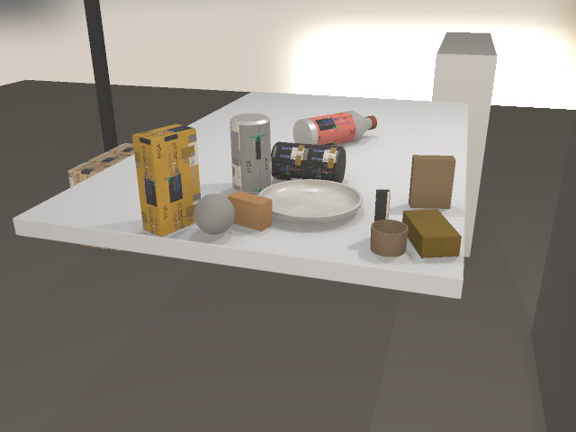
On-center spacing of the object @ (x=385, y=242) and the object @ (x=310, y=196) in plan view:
17 cm
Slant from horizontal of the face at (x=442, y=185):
90 degrees
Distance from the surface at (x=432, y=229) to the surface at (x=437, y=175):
15 cm
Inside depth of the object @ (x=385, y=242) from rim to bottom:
3 cm
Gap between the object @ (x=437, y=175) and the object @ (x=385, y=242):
13 cm
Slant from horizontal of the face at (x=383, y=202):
90 degrees
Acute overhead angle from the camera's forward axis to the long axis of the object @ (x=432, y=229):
5 degrees
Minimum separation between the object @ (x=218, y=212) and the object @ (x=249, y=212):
1 cm
